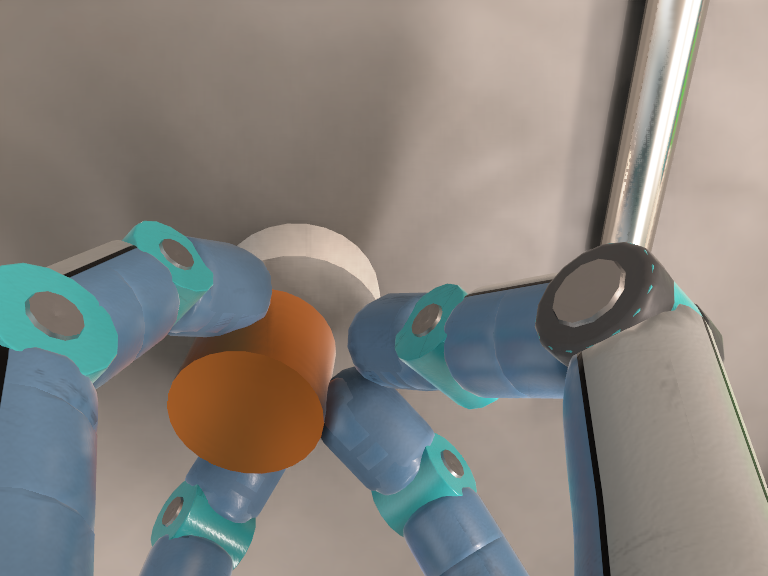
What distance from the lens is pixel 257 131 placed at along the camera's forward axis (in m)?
0.122

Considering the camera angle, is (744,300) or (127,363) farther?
(744,300)

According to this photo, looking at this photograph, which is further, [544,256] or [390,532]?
[390,532]

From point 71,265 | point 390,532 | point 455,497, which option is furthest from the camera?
point 390,532

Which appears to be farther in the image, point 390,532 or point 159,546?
point 390,532

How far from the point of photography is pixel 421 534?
0.110 m

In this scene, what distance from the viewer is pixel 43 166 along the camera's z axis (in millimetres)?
122

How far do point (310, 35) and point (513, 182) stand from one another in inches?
1.88

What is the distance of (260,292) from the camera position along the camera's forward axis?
0.356 feet

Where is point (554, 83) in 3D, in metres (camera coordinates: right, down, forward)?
(0.031, -0.038, 0.123)

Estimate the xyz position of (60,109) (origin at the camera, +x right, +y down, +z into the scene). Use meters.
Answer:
(-0.057, -0.031, 0.117)

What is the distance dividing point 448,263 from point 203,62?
0.201 ft

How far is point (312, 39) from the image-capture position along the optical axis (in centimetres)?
11.5

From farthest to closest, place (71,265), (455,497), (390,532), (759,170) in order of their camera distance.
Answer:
(390,532)
(759,170)
(455,497)
(71,265)

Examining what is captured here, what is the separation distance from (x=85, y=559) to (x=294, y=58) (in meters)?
0.089

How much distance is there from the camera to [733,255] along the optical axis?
0.145 m

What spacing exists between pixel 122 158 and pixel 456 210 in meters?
0.064

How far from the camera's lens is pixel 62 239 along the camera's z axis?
12.9cm

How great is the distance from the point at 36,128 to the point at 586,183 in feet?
0.340

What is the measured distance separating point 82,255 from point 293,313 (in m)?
0.042

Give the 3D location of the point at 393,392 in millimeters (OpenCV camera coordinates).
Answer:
(2, 18, 117)

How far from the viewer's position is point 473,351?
85mm

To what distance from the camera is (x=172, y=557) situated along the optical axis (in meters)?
0.112
